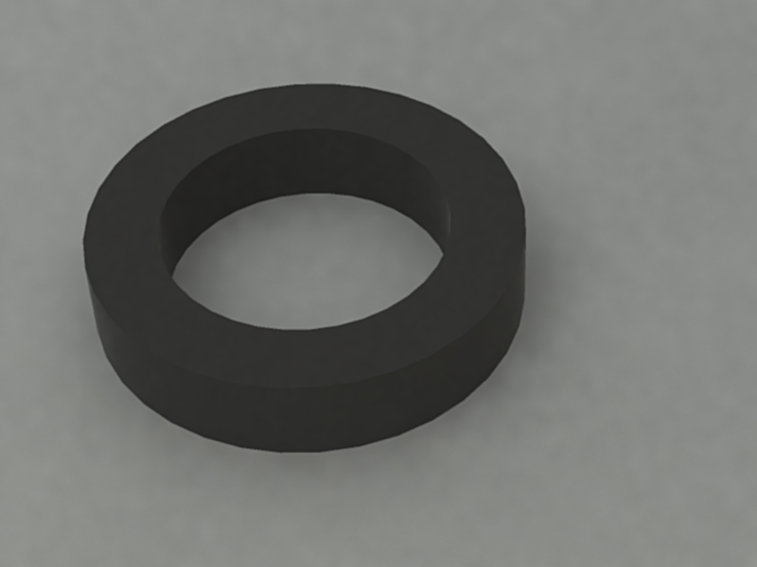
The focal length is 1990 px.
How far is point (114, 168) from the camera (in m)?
0.535
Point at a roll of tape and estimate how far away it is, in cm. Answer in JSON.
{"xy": [324, 367], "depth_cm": 48.0}
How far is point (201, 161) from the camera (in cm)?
53.5
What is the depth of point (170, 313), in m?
0.495
